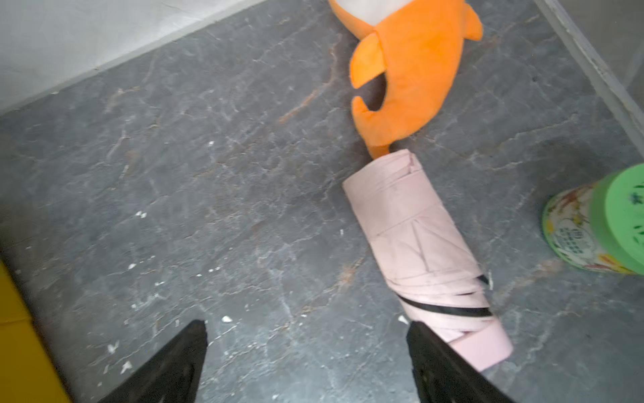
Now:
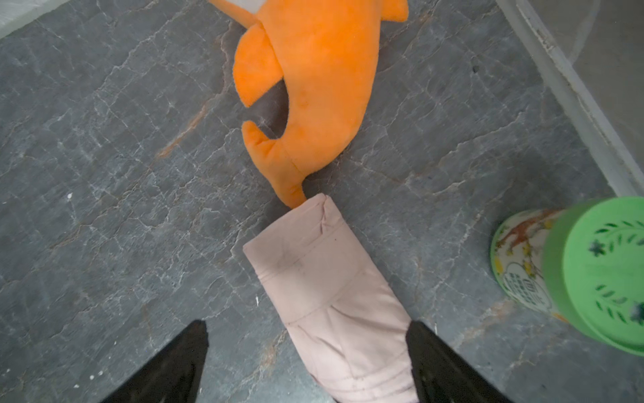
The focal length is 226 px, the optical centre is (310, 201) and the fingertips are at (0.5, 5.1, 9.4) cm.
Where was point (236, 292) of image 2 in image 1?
[326, 224]
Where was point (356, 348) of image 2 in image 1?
[433, 251]
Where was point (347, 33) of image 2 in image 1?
[443, 40]
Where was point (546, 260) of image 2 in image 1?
[592, 207]
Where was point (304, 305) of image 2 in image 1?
[394, 218]
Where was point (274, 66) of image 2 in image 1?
[381, 62]
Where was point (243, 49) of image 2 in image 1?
[361, 48]
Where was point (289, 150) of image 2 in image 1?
[387, 118]
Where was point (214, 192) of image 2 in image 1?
[316, 150]
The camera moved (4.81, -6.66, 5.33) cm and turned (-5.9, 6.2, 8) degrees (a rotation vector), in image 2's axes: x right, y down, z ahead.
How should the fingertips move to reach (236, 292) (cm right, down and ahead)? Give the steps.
Same point in image 1: (326, 224)
Lens distortion: small
With the camera's turn undone = (326, 224) rotated by (5.9, -6.2, -8) degrees = (303, 200)
Shift in y = 200 - 292 = -92 px
Pixels from centre = 200 - 201 = -1 px
Depth = (focal length · move down - pixels from centre · move ahead) / shift = (226 · (-6.66) - (-1) · 5.33) / (-92) = (-1505.16 - (-5.33)) / (-92) = -1499.83 / (-92) = 16.3 cm
Right of the camera ≈ -5.3 cm
Down from the camera ≈ 6.1 cm
Offset = (right, down, depth) - fingertips = (-5.3, 6.1, 16.3) - (0.5, 5.1, 9.4) = (-5.8, 1.0, 6.9) cm
Between the fingers? no
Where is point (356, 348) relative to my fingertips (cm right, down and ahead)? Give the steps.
Same point in image 1: (433, 251)
Lens distortion: small
With the camera's turn undone = (433, 251) rotated by (5.9, -6.2, -8) degrees = (405, 210)
Shift in y = 210 - 348 = -138 px
Pixels from centre = 210 - 201 = 9 px
Depth = (focal length · move down - pixels from centre · move ahead) / shift = (226 · (-6.66) - 9 · 5.33) / (-138) = (-1505.16 - 47.97) / (-138) = -1553.13 / (-138) = 11.3 cm
Right of the camera ≈ 2.3 cm
Down from the camera ≈ 6.8 cm
Offset = (right, down, depth) - fingertips = (2.3, 6.8, 11.3) - (0.5, 5.1, 9.4) = (1.8, 1.7, 1.9) cm
Between the fingers? no
